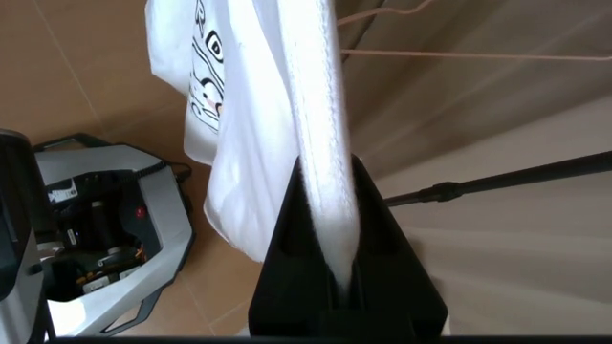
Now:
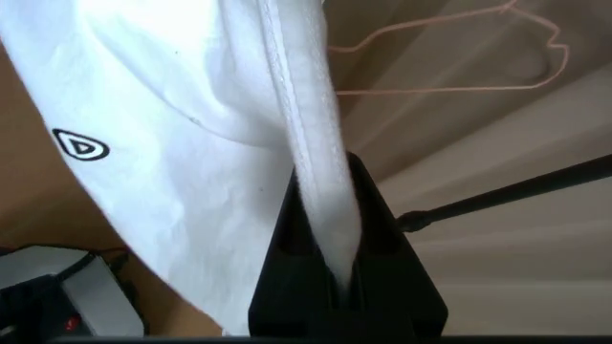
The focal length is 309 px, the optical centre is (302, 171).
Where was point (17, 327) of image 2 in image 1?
[104, 203]
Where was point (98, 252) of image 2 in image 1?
[168, 163]
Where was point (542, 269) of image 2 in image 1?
[579, 282]
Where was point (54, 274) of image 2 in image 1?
[134, 170]
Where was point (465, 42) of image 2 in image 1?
[552, 19]
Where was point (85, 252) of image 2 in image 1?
[159, 160]
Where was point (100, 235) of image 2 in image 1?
[173, 152]
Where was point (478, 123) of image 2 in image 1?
[545, 111]
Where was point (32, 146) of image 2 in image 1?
[135, 65]
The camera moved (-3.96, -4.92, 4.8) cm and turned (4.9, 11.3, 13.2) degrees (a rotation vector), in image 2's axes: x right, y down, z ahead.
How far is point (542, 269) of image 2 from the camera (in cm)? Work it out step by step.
In image 1: (579, 282)
Lens distortion: too large to triangulate
Depth ≈ 63.6 cm
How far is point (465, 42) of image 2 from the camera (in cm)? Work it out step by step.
In image 1: (552, 19)
Lens distortion: small
Corrected for the turn = (552, 19) rotated by (-4.9, -11.3, -13.2) degrees = (427, 27)
Disparity in x = 427 - 465 = -38 px
Pixels from centre = 427 - 302 = 125 px
Depth = (focal length × move right - pixels from centre × move ahead) / disparity = (309 × (-3.96) - 125 × 4.8) / (-38) = (-1223.64 - 600) / (-38) = -1823.64 / (-38) = 48.0 cm
